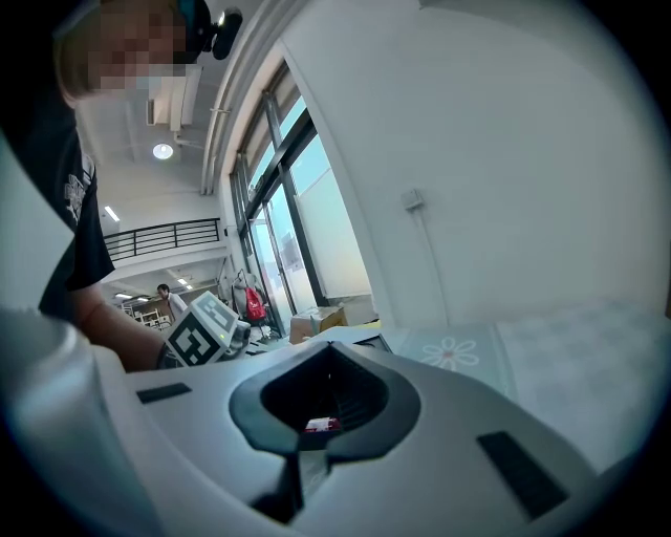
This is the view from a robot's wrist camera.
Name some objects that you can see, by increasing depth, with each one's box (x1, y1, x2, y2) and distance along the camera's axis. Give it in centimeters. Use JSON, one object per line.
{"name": "cardboard box", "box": [289, 306, 347, 344], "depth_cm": 122.2}
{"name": "red bag", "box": [245, 287, 266, 321], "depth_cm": 248.6}

